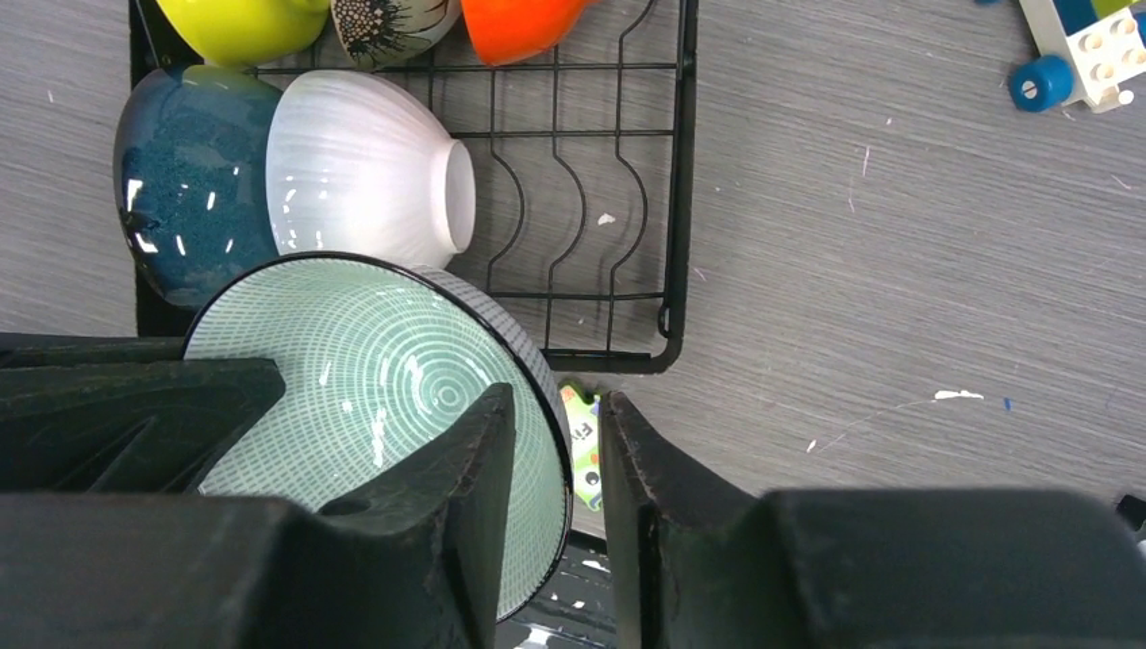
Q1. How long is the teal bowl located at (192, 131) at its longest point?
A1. 10.6 centimetres

